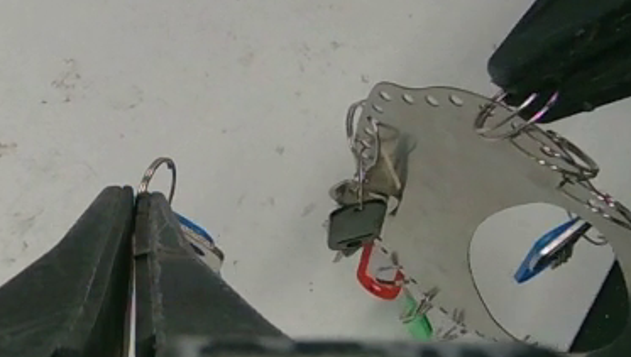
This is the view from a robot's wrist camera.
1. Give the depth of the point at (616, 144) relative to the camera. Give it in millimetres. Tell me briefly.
489 mm, roughly.
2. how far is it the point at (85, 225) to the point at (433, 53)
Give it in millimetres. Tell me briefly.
About 430 mm, straight-line.
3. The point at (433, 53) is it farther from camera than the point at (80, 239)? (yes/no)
Yes
